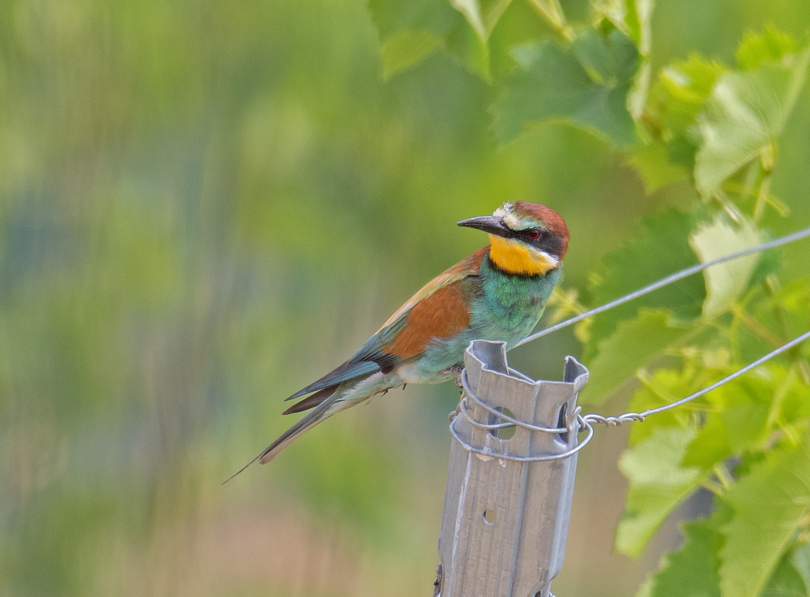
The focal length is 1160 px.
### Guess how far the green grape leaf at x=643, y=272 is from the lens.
It's about 61.6 centimeters away.

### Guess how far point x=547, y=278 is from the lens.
It's about 64.1 centimeters away.

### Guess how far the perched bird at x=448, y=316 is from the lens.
It's about 64.2 centimeters away.

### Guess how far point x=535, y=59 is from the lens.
It's about 60.2 centimeters away.

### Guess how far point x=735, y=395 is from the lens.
It's about 58.3 centimeters away.

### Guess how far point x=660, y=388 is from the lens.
It's about 63.6 centimeters away.

